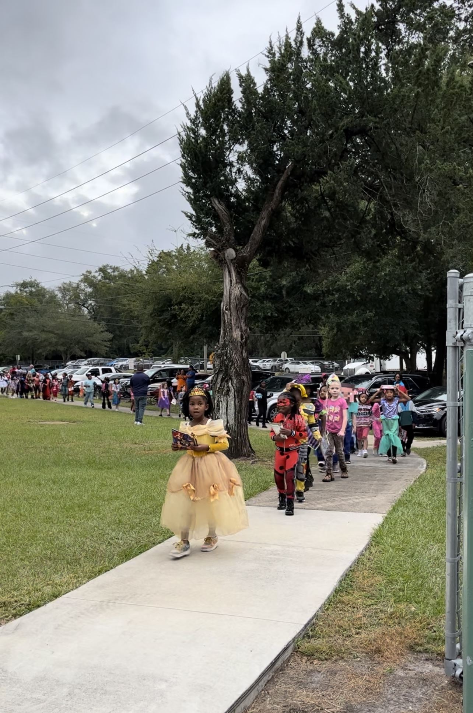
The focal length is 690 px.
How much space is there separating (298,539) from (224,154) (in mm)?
8723

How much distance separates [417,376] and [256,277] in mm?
8147

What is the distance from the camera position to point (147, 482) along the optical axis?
32.9 ft

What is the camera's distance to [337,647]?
13.7 ft

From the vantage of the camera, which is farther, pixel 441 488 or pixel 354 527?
pixel 441 488

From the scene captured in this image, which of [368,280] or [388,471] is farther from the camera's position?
[368,280]

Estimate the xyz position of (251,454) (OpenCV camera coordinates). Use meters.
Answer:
(0.29, 1.87, 13.15)

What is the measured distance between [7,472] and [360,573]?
24.1 feet

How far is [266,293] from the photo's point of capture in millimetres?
29219

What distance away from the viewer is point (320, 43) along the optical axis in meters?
12.8

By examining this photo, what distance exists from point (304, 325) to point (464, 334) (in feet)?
99.5

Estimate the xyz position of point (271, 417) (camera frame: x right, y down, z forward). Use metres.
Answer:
(1.15, 2.01, 22.64)

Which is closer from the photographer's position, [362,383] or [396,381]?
[396,381]

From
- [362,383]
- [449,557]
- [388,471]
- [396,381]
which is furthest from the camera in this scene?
[362,383]

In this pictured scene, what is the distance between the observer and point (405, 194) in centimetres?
1315

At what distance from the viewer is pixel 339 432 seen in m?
10.8

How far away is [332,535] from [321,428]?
13.4 feet

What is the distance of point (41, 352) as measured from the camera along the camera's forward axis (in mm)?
79500

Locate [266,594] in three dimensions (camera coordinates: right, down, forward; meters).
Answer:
(0.22, 1.73, 4.99)

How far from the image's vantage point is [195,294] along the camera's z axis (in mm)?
30797

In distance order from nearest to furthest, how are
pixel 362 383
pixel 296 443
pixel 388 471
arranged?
pixel 296 443
pixel 388 471
pixel 362 383

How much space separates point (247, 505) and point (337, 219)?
7.47 m

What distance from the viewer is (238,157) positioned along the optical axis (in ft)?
43.5
